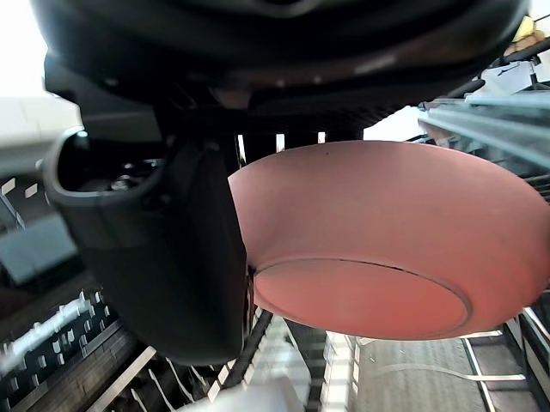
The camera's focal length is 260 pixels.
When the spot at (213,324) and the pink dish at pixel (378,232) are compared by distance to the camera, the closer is the spot at (213,324).
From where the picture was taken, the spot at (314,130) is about 0.084 meters away.
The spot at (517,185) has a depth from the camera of 0.094 meters.
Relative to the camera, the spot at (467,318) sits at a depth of 0.110 meters.
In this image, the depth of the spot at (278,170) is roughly 0.097 meters.
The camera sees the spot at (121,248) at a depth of 0.048 meters.
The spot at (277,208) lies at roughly 0.093 meters from the camera.
